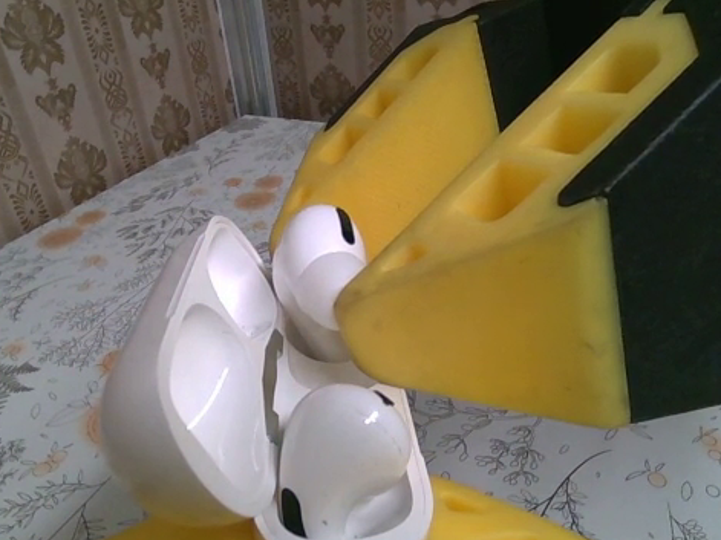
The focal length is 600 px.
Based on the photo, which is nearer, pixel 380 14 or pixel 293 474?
pixel 293 474

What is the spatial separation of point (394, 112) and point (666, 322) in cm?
6.4

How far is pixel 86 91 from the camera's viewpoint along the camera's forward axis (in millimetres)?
598

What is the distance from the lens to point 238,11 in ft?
2.474

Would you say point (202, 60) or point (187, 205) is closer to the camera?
point (187, 205)

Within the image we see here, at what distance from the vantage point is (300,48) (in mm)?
769

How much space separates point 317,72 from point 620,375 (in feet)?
2.476

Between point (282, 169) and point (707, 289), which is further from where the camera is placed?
point (282, 169)

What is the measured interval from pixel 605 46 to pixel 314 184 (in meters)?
0.056

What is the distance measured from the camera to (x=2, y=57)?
513 millimetres

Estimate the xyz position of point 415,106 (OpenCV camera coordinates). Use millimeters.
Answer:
(11, -32, 118)

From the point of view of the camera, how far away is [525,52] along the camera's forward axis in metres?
0.127

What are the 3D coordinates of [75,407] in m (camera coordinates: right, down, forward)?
(-0.170, 0.082, 0.342)

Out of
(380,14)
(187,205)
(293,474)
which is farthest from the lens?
(380,14)

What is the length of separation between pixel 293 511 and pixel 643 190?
0.175 feet

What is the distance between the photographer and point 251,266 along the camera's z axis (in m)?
0.100

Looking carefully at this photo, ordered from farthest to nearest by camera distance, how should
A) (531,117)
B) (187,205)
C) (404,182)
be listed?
(187,205) > (404,182) > (531,117)

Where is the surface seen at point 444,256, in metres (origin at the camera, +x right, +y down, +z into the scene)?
(0.011, -0.002, 0.077)

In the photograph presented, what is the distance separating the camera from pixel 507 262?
0.238 ft

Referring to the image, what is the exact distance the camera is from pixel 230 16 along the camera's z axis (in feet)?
2.481

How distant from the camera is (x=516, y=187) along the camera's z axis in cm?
8.2

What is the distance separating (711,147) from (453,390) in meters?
0.044

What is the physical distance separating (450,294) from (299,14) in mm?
747
